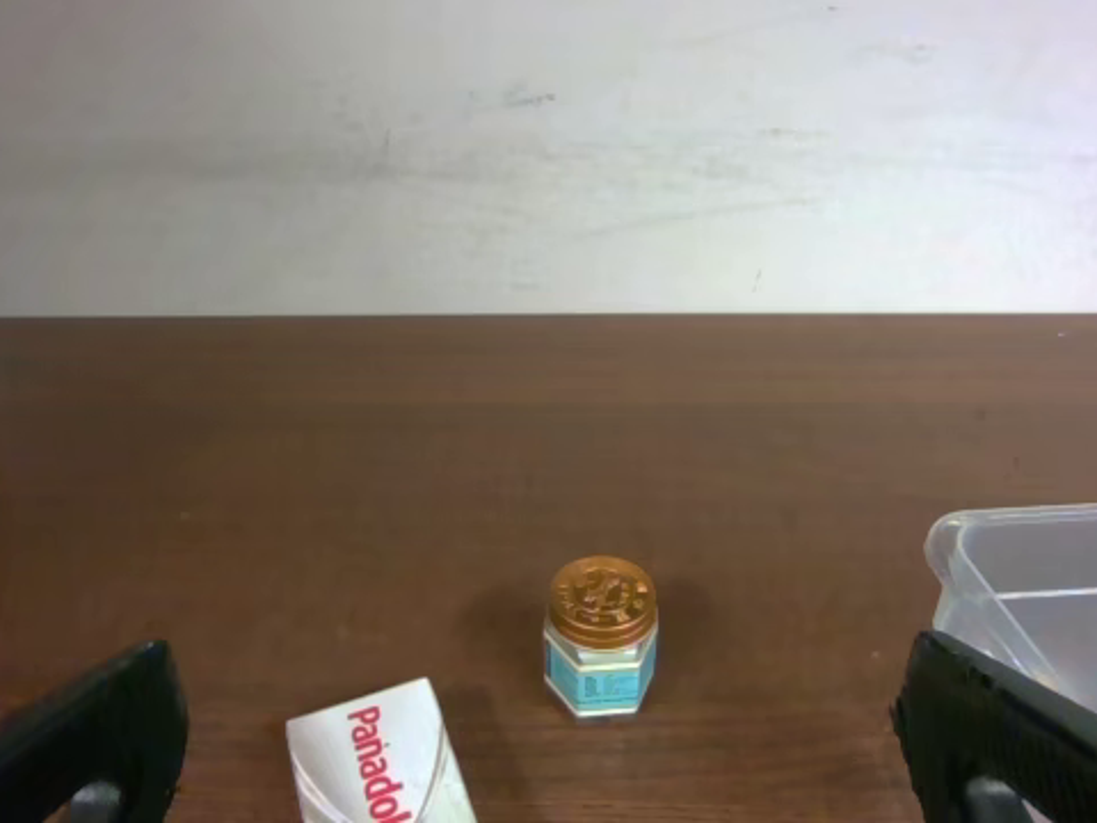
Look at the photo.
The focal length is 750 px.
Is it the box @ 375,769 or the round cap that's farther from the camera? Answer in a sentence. In terms of distance to the camera, between the box @ 375,769 and the round cap the larger belongs to the round cap.
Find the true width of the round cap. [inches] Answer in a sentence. A gripper closing on the round cap needs an opening of about 1.5in.
